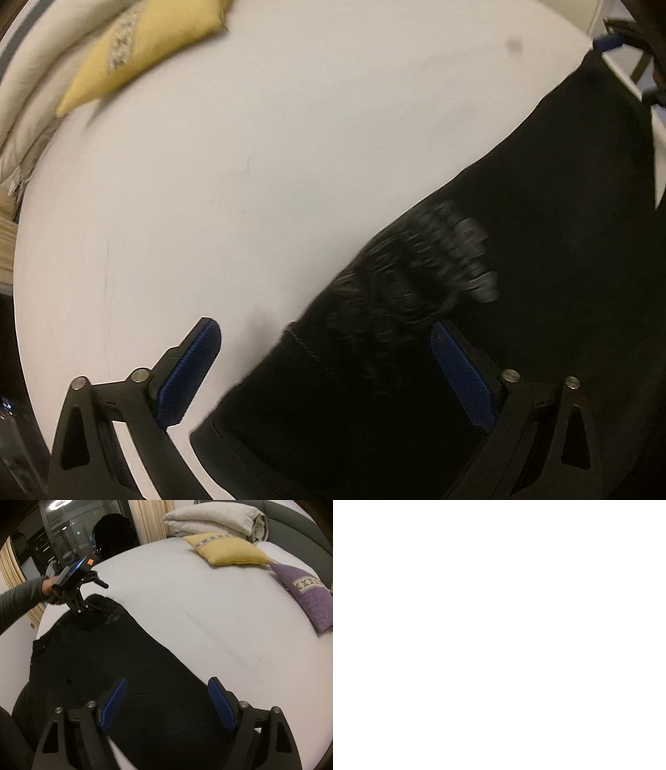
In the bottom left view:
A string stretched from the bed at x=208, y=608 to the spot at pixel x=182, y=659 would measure 16 centimeters.
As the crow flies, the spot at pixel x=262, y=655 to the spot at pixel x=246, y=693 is 9 centimeters.
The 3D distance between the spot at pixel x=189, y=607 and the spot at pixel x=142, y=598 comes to 14 centimeters.
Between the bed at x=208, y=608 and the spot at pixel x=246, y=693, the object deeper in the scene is the bed at x=208, y=608.
